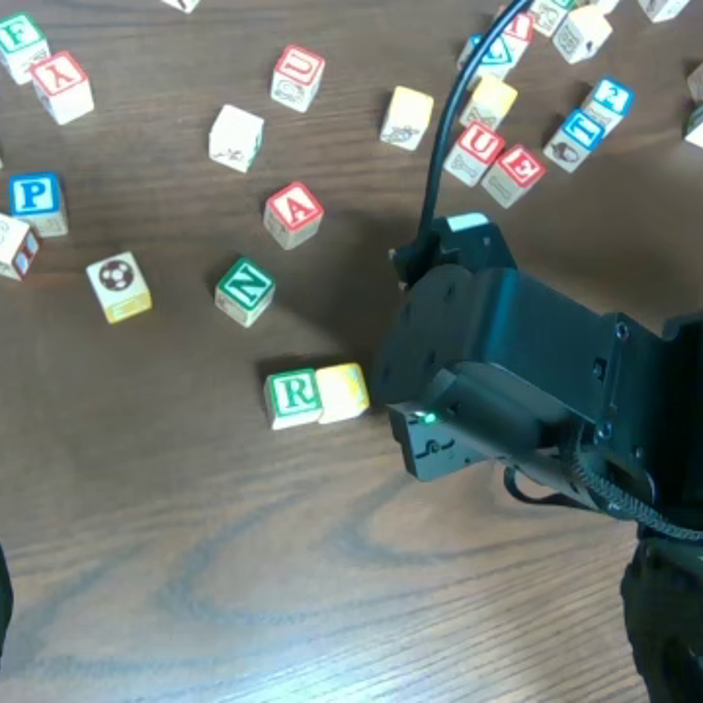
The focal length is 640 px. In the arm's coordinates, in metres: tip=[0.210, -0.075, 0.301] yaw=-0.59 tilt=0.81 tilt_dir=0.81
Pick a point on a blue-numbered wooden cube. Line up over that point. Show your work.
Blue-numbered wooden cube: pixel (36, 192)
Going straight down, the gripper lands at: (220, 576)
Error right in the image ≈ -0.131 m
Error up in the image ≈ 0.230 m
Image right, in the arm's axes = (cos(yaw), sin(yaw)) = (cos(-0.59), sin(-0.59)) = (0.831, -0.556)
Image up, in the arm's axes = (-sin(yaw), cos(yaw)) = (0.556, 0.831)
Move = error right × image right + error up × image up = -0.131 × (0.831, -0.556) + 0.230 × (0.556, 0.831) = (0.019, 0.264) m
Goal = tip + move = (0.210, -0.075) + (0.019, 0.264) = (0.229, 0.189) m
Length of the move = √(0.019² + 0.264²) = 0.265 m
Lined up before moving (within 0.02 m)? 0.265 ≥ 0.02, so no
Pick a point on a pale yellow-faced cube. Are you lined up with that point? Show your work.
Pale yellow-faced cube: pixel (338, 379)
Going straight down, the gripper lands at: (220, 576)
Error right in the image ≈ 0.067 m
Error up in the image ≈ 0.118 m
Image right, in the arm's axes = (cos(yaw), sin(yaw)) = (cos(-0.59), sin(-0.59)) = (0.831, -0.556)
Image up, in the arm's axes = (-sin(yaw), cos(yaw)) = (0.556, 0.831)
Move = error right × image right + error up × image up = 0.067 × (0.831, -0.556) + 0.118 × (0.556, 0.831) = (0.121, 0.061) m
Goal = tip + move = (0.210, -0.075) + (0.121, 0.061) = (0.331, -0.014) m
Length of the move = √(0.121² + 0.061²) = 0.136 m
Lined up (within 0.02 m)? 0.136 ≥ 0.02, so no
